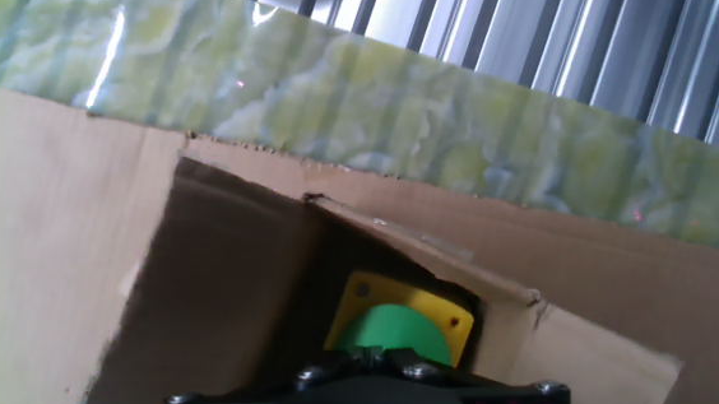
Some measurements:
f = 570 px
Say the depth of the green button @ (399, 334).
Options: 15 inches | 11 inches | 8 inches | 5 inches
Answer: 11 inches
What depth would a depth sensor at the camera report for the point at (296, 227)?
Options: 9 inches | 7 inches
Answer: 9 inches
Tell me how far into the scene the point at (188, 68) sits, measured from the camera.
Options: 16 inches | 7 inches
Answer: 16 inches
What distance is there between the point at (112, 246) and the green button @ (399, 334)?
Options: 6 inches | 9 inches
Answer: 9 inches
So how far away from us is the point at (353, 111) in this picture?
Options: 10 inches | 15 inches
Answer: 15 inches
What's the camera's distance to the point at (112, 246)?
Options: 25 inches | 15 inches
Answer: 15 inches
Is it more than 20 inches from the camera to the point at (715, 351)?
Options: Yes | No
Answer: No
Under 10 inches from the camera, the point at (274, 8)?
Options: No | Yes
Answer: No
